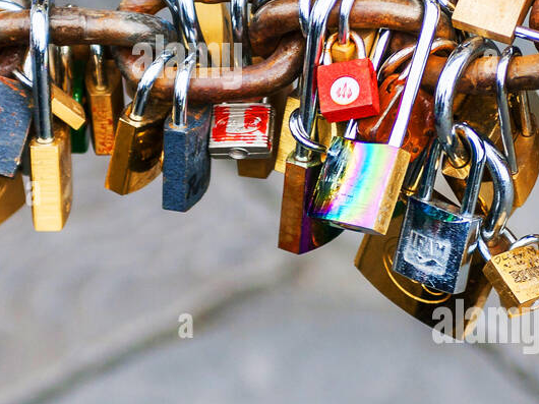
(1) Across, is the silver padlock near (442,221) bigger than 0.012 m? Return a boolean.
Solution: true
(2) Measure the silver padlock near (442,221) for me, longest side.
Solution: 0.05 m
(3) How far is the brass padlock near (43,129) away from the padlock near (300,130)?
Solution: 0.08 m
